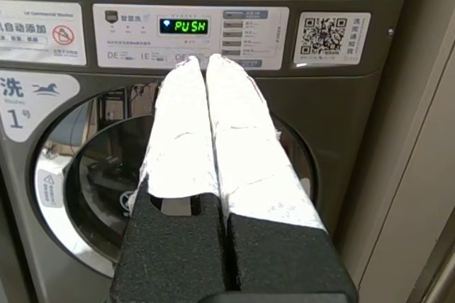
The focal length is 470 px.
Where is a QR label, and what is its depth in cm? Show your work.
Pixel: (332, 30)
Edge pixels: (297, 39), (365, 40)
Size in pixels = sqrt((365 - 297)^2 + (40 - 39)^2) = 68 px
Actual size: about 10.4 cm
Depth = focal length * actual size / size in pixels = 470 * 10.4 / 68 = 71.9 cm
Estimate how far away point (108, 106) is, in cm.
77.7
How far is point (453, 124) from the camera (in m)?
0.744
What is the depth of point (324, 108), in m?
0.773
